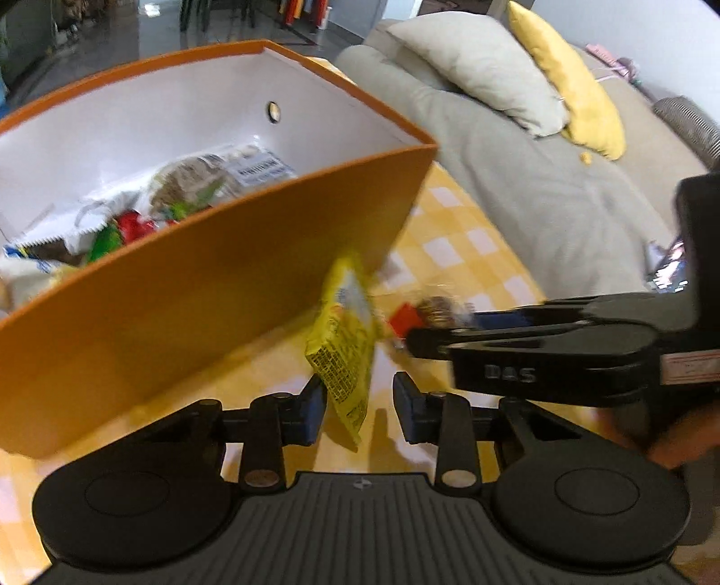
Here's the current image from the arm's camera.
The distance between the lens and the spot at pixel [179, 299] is 123 mm.
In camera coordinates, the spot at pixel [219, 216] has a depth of 108 mm.
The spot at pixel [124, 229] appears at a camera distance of 178 mm.
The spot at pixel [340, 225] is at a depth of 169 mm.
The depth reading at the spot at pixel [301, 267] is 174 mm.
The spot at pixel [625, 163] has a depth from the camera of 715 mm.
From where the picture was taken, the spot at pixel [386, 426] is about 197 mm away.
